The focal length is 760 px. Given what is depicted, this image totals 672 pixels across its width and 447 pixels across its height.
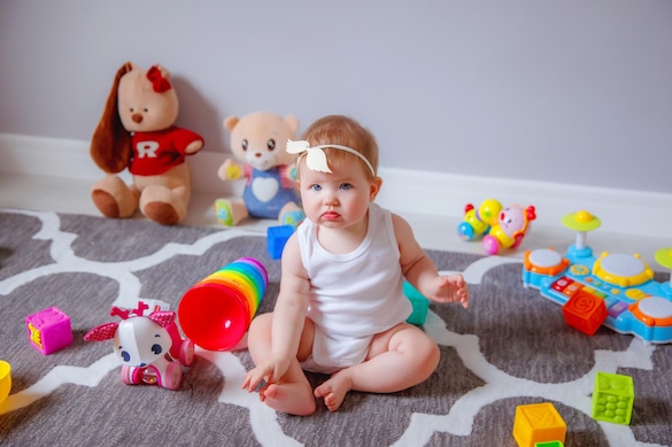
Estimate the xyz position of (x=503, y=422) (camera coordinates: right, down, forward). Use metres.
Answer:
(0.28, 0.33, 1.24)

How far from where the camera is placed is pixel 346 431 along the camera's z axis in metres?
1.23

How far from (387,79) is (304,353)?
85 centimetres

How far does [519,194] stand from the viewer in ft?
6.46

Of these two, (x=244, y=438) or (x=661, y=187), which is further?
(x=661, y=187)

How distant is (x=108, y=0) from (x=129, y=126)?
343 mm

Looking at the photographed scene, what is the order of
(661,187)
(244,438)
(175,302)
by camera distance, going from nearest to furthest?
(244,438) < (175,302) < (661,187)

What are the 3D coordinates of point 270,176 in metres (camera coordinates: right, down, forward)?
(-0.17, -0.12, 1.96)

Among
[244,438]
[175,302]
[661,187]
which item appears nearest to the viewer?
[244,438]

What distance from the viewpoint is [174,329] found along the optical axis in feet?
4.48

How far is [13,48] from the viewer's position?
2.16 meters

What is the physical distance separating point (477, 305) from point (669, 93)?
72 centimetres

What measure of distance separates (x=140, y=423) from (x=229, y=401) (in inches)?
5.9

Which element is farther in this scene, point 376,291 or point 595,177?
point 595,177

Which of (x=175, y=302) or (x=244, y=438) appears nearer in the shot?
(x=244, y=438)

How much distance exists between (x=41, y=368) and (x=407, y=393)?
2.18ft

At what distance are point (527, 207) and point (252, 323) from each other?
88 cm

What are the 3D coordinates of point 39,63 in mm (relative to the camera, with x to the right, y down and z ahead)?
(-844, -455, 2158)

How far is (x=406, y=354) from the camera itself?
1.29 m

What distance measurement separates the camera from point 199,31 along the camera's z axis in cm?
200

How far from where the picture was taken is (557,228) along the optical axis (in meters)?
1.97

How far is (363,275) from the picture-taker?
132 centimetres

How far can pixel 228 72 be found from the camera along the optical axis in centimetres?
203
